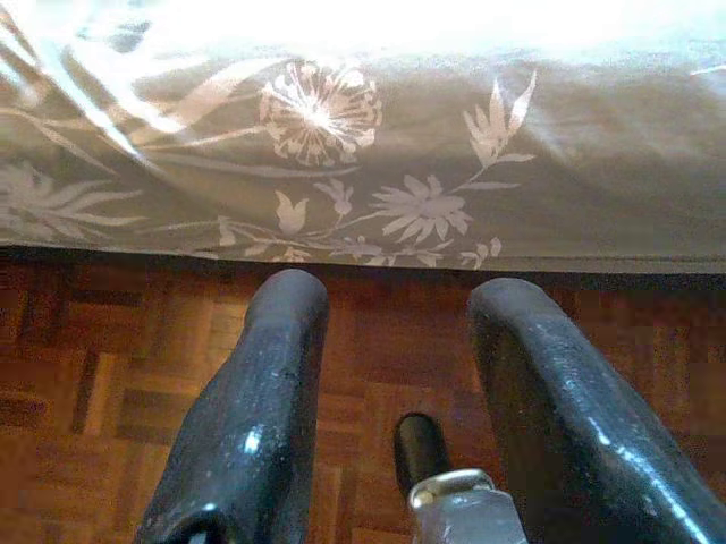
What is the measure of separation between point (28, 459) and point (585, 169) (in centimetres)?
86.1

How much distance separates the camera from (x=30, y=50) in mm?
336

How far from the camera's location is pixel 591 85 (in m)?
0.29

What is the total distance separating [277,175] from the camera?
0.35m

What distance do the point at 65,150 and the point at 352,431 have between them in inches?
19.58

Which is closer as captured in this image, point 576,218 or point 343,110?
point 343,110

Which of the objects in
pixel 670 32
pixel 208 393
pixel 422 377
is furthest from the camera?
pixel 422 377

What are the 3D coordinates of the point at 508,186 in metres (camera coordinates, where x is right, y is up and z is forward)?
(0.110, 0.065, 0.339)

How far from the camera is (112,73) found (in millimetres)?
334

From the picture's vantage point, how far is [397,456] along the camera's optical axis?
0.61 metres

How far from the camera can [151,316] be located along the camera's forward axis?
0.75m

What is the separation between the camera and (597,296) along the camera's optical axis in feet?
2.20

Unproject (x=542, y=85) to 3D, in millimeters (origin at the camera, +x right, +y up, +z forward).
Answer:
(119, 123, 297)

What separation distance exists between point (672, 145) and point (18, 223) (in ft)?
1.91

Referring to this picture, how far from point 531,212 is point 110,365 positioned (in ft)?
2.24

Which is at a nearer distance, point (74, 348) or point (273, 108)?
point (273, 108)

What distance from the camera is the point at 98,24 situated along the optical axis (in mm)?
337

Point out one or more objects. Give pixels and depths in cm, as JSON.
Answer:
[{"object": "parquet floor", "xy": [102, 396], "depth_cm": 72.6}, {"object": "bed skirt", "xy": [374, 205], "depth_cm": 38.5}]
